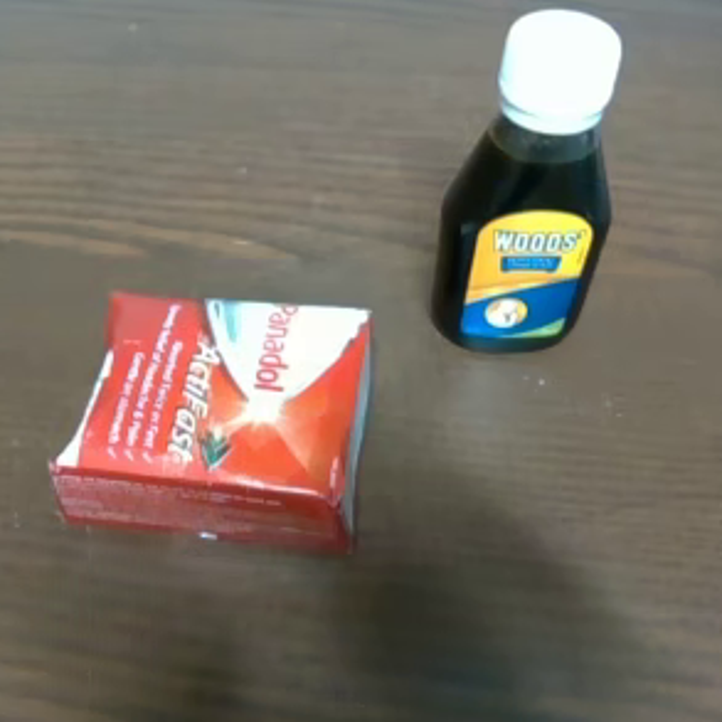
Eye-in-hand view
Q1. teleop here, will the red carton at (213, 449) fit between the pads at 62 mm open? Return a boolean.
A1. False

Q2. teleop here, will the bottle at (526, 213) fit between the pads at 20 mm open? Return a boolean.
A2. False

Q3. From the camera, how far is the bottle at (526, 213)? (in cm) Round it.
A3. Roughly 23 cm.

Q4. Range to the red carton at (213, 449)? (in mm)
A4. I'd say 219 mm.

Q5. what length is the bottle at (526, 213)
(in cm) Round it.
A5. 11 cm or so.

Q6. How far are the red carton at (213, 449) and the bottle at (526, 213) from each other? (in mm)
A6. About 113 mm, straight-line.

